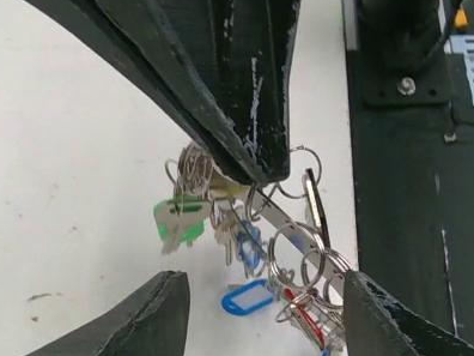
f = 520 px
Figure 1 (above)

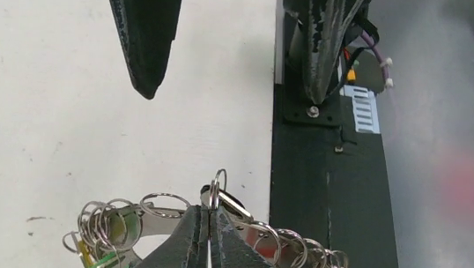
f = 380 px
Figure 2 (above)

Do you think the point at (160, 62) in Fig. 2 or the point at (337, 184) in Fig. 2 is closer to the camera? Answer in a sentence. Out of the point at (160, 62) in Fig. 2 and the point at (337, 184) in Fig. 2, closest to the camera is the point at (160, 62) in Fig. 2.
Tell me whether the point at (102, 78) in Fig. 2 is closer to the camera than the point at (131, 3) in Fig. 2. no
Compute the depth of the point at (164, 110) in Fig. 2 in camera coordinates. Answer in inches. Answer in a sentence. Looking through the camera, the point at (164, 110) in Fig. 2 is about 17.7 inches away.
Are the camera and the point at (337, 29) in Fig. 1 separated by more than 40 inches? no
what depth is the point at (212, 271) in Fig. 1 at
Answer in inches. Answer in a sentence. The scene depth at the point at (212, 271) in Fig. 1 is 15.1 inches.
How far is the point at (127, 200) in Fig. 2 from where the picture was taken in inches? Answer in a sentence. From the lens, the point at (127, 200) in Fig. 2 is about 15.1 inches away.
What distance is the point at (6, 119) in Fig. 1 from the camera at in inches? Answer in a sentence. The camera is separated from the point at (6, 119) in Fig. 1 by 18.6 inches.
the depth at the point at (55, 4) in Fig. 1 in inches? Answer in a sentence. Along the camera's viewing axis, the point at (55, 4) in Fig. 1 is 4.9 inches out.
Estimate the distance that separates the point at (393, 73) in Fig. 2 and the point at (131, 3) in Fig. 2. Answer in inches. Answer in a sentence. The direct distance between the point at (393, 73) in Fig. 2 and the point at (131, 3) in Fig. 2 works out to 18.0 inches.
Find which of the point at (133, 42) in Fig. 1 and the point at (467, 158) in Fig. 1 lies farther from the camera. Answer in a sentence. Looking at the point at (133, 42) in Fig. 1 and the point at (467, 158) in Fig. 1, the one further back is the point at (467, 158) in Fig. 1.
